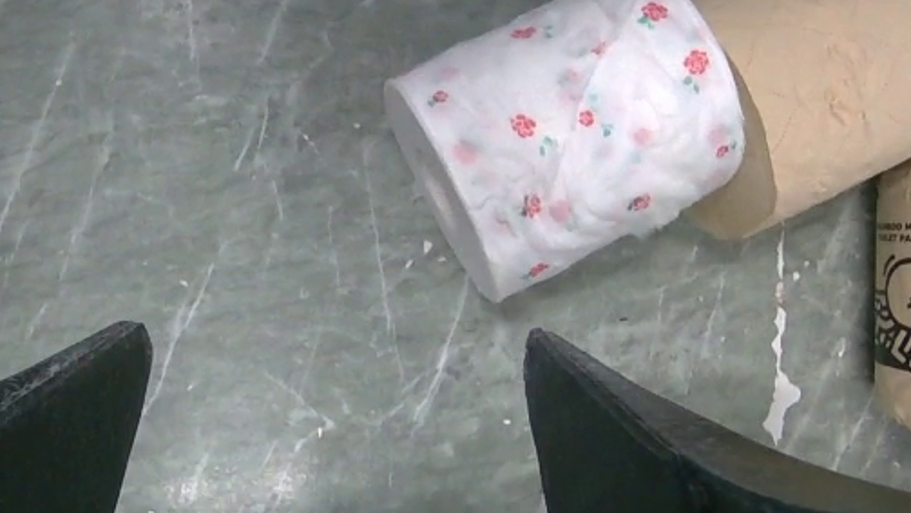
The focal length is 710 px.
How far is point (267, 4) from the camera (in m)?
0.358
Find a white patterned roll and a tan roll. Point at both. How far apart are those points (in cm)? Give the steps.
White patterned roll: at (565, 131), depth: about 26.5 cm
Tan roll: at (826, 19), depth: about 27.3 cm
Offset across the image: about 11.4 cm
Depth offset = 27.3 - 26.5 = 0.8 cm
Distance = sqrt(offset across the image^2 + depth offset^2) = sqrt(11.4^2 + 0.8^2) = 11.4 cm
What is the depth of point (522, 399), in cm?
37.5
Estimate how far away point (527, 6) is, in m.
0.365
